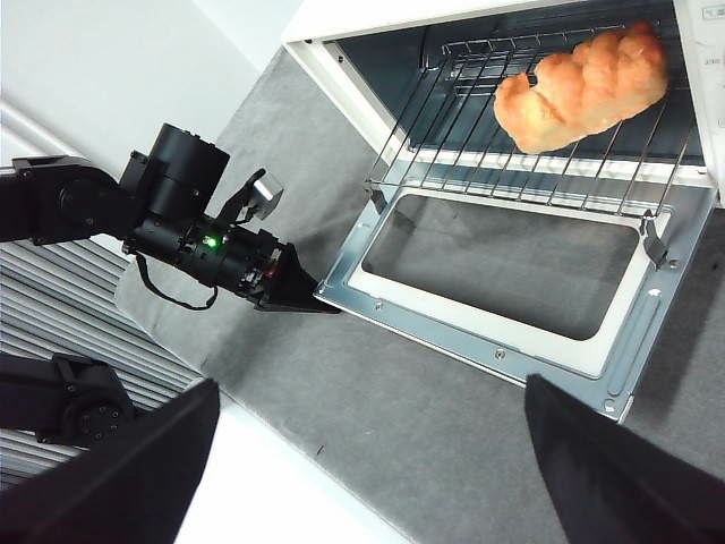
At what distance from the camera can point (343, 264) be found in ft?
1.656

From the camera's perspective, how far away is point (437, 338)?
40.1cm

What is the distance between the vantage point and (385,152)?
520 mm

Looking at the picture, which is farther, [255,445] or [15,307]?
[15,307]

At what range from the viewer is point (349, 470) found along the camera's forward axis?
0.423 m

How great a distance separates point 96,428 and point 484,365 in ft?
1.119

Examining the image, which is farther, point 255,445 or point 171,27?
point 171,27

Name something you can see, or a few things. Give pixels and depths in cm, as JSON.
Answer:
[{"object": "black wedge", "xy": [297, 297], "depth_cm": 49.6}]

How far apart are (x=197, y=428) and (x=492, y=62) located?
462 mm

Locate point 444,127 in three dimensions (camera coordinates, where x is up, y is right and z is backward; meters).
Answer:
(0.139, 0.071, -0.495)

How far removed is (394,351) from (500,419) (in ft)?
0.386

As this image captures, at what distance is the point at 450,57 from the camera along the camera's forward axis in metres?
0.500

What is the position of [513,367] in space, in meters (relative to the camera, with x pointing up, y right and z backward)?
(-0.067, 0.098, -0.354)

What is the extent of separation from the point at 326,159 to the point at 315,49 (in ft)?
0.846

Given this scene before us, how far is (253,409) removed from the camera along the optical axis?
1.712 ft

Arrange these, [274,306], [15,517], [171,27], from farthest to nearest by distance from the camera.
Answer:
1. [171,27]
2. [274,306]
3. [15,517]

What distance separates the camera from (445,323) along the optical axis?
40.6 centimetres

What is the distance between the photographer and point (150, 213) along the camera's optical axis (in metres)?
0.422
